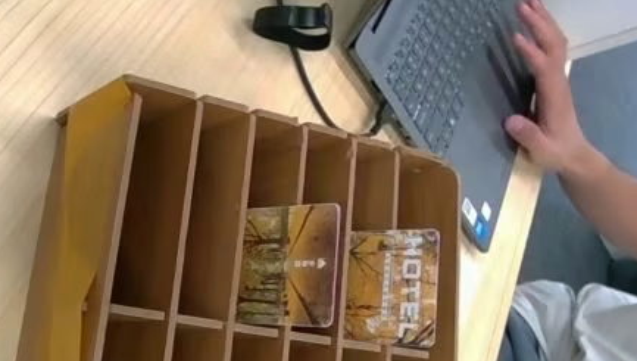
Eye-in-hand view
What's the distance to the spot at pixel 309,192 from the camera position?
~35.1cm.
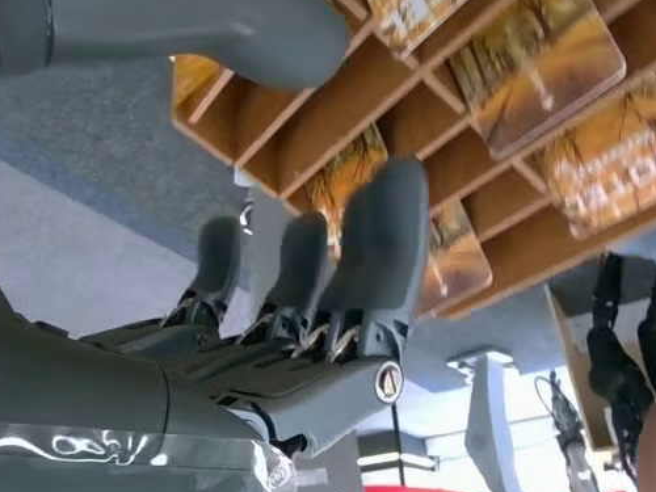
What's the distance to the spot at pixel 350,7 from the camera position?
~21.8cm.
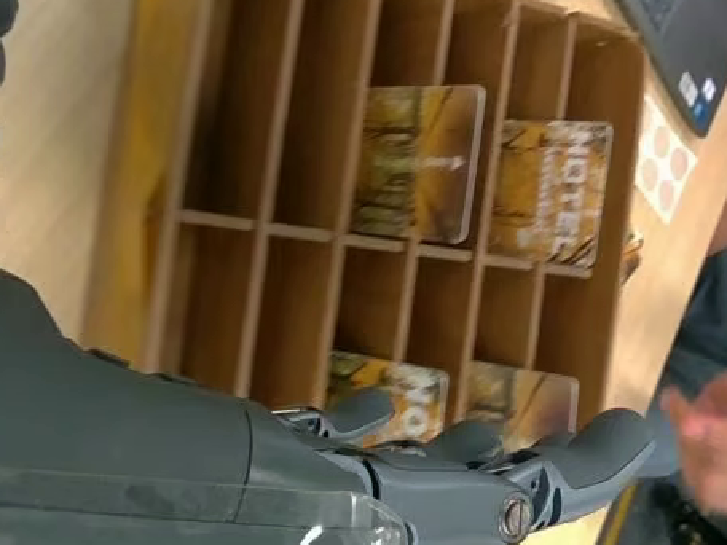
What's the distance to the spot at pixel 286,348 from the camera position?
~28.6cm.
